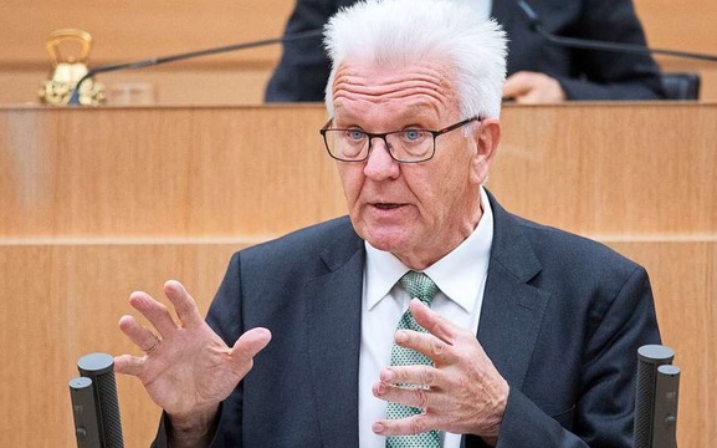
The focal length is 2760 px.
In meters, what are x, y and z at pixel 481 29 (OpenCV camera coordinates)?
(0.20, -0.32, 4.49)

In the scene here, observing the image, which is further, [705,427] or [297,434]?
[705,427]

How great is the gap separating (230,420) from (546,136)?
127cm

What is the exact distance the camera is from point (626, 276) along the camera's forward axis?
15.0ft

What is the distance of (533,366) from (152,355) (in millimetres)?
721

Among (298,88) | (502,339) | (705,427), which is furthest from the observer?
(298,88)

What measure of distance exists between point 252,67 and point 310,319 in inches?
214

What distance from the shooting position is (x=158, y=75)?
33.2 ft

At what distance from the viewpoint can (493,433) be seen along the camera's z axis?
411 cm

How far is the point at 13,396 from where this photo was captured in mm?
5495

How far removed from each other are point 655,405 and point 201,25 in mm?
6679

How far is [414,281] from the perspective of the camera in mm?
4621

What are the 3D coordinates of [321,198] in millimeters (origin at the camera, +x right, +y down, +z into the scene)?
(-76, -52, 5644)

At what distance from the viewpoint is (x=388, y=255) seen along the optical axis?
15.4 feet

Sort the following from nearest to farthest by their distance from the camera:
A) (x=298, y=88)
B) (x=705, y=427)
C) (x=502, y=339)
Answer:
1. (x=502, y=339)
2. (x=705, y=427)
3. (x=298, y=88)

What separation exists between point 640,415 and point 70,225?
7.60ft

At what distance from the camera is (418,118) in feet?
14.5

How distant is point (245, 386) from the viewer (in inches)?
182

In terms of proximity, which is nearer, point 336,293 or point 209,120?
point 336,293

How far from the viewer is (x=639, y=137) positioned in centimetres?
557

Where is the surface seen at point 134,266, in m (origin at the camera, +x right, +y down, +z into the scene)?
(-0.45, 0.09, 5.55)

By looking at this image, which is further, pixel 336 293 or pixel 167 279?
pixel 167 279

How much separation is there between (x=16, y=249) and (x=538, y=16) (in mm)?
1864
